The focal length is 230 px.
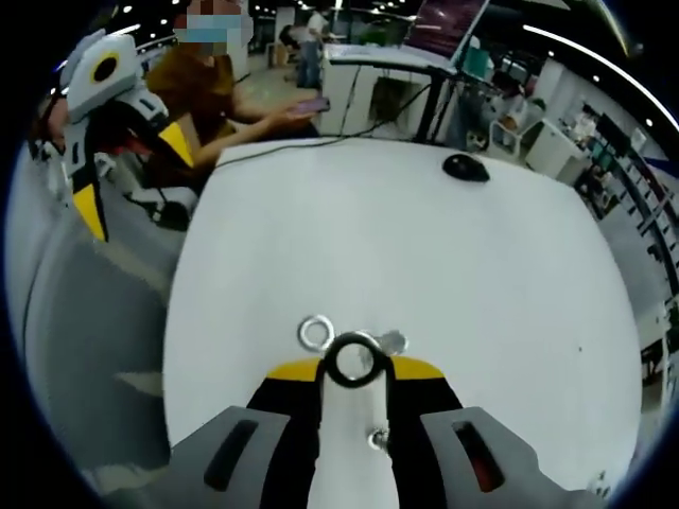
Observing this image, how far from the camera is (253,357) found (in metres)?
0.19

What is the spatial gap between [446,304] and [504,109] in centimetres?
197.5

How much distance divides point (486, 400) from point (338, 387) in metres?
0.16

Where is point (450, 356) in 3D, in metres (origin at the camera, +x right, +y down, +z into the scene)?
(0.107, 0.102, 0.202)

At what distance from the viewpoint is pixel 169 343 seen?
17.7cm

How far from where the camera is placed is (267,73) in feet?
11.00

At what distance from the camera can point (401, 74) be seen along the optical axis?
1313mm

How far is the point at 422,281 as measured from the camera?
0.25 metres

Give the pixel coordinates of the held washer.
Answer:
(328, 360)

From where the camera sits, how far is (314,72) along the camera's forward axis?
2.46 m

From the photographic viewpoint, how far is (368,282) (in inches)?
9.48

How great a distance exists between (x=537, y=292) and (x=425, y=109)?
1.967ft

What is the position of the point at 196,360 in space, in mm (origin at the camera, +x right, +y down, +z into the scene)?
(-153, 103, 175)

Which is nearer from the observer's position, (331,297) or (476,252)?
(331,297)

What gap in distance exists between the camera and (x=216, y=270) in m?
0.23

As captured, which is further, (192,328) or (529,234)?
(529,234)

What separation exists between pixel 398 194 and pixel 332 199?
0.10 m

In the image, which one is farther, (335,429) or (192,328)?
(192,328)
